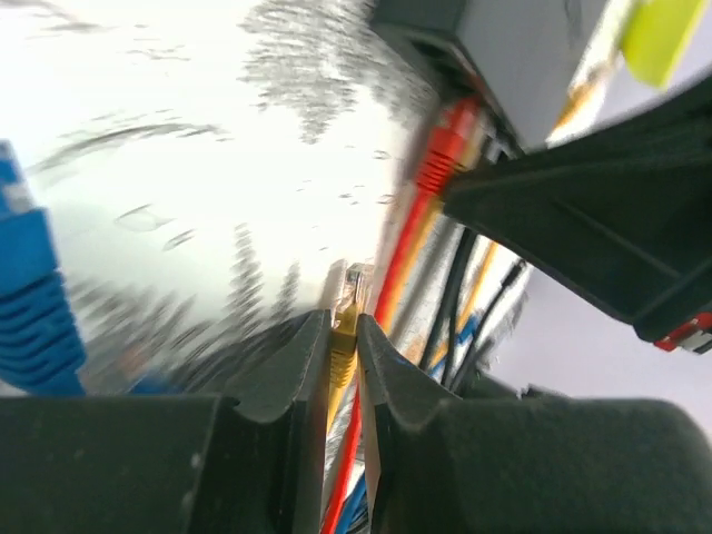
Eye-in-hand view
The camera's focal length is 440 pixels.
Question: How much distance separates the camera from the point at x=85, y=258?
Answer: 73 millimeters

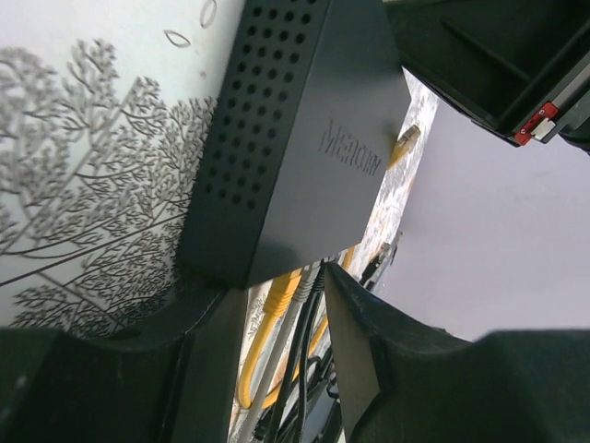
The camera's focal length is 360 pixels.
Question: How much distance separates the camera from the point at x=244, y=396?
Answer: 205 millimeters

